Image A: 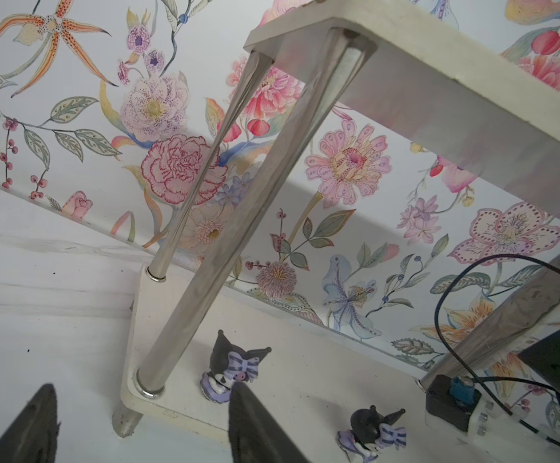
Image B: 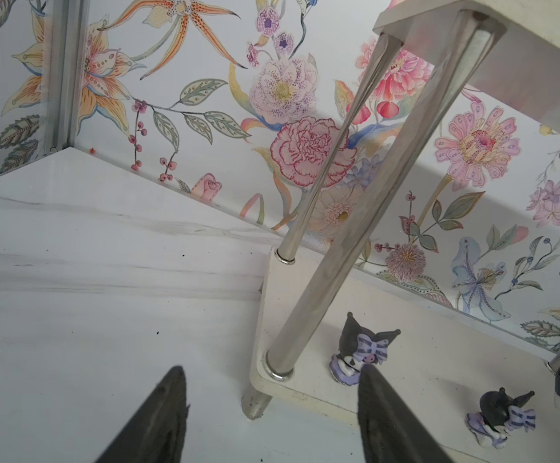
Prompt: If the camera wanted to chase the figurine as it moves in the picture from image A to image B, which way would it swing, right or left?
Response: right

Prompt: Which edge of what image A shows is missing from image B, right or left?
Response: right

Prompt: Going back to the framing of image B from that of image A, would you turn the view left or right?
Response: left

